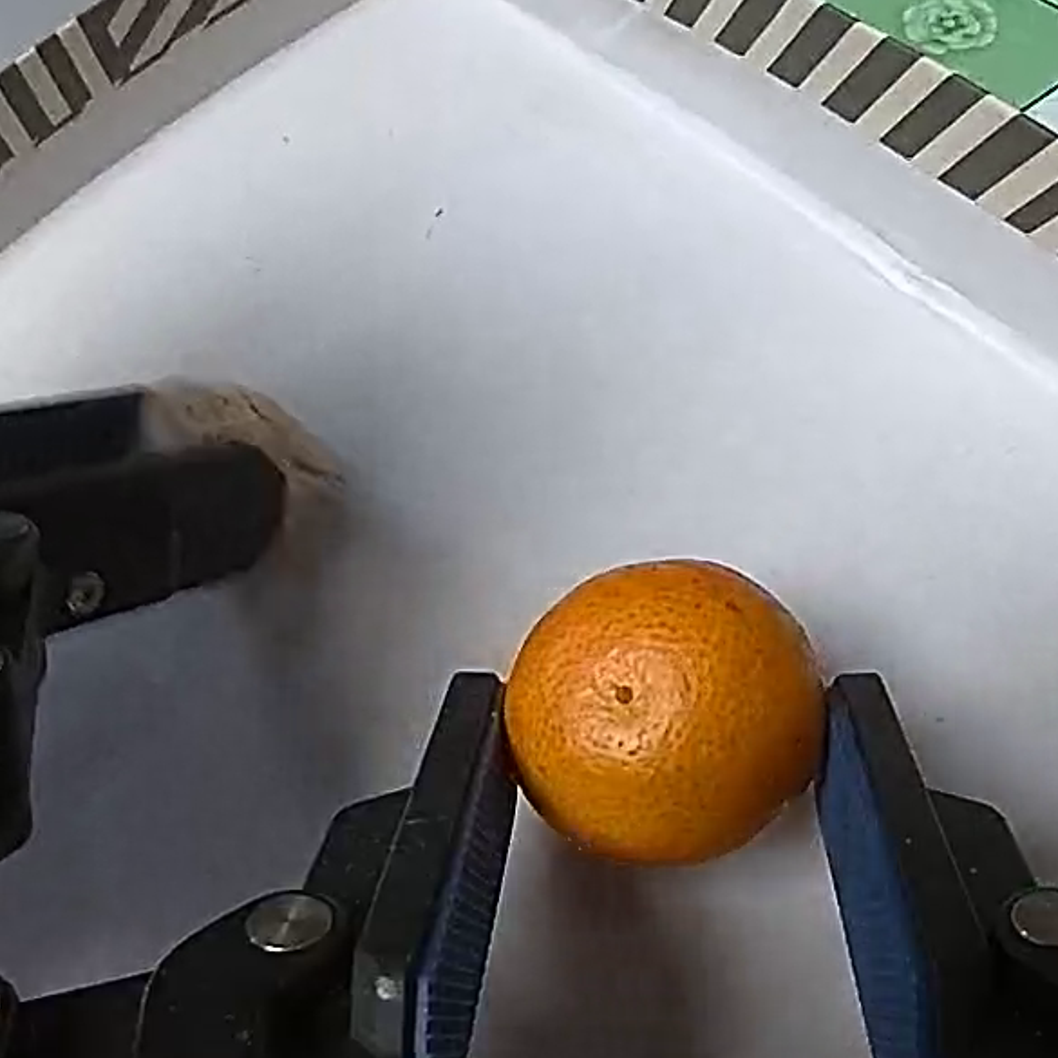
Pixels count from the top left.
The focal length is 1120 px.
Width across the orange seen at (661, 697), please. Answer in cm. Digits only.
3.2

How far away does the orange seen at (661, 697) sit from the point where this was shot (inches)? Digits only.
4.1

